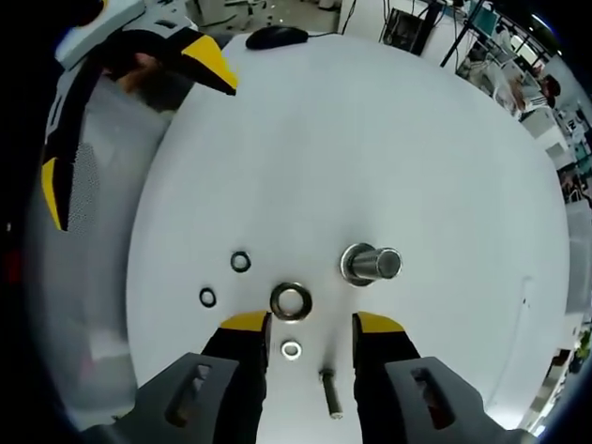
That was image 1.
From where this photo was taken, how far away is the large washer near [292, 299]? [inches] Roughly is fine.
6 inches
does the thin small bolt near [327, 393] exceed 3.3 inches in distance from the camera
Yes
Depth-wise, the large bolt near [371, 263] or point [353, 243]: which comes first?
The large bolt near [371, 263]
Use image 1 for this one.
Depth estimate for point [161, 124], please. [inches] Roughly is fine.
8 inches
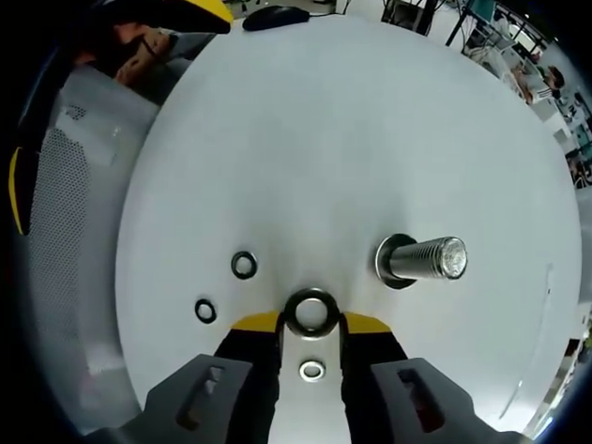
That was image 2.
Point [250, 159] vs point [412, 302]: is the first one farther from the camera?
Yes
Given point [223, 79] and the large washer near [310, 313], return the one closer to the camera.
The large washer near [310, 313]
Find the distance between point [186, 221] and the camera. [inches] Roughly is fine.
5 inches
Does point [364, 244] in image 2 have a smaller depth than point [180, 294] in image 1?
Yes
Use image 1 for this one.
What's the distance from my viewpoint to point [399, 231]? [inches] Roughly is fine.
7 inches
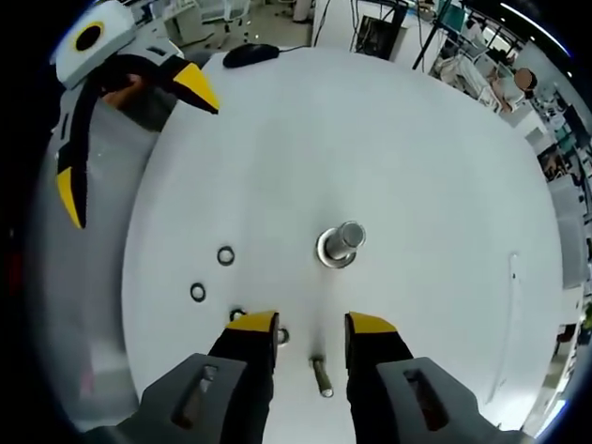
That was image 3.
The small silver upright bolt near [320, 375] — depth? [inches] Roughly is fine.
5 inches
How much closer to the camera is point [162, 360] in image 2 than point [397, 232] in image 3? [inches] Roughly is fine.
3 inches
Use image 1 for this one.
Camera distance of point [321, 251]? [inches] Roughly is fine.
7 inches
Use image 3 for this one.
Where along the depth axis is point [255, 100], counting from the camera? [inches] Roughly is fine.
10 inches
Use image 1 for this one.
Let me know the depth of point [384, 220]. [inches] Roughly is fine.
7 inches
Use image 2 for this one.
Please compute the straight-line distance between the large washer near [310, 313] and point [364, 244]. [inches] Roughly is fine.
2 inches
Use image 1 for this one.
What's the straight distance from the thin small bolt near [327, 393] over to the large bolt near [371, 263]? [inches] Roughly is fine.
4 inches
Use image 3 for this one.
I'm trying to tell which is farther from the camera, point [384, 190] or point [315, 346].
Point [384, 190]
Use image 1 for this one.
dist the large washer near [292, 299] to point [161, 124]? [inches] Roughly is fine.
11 inches
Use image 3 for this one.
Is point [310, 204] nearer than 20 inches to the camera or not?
Yes
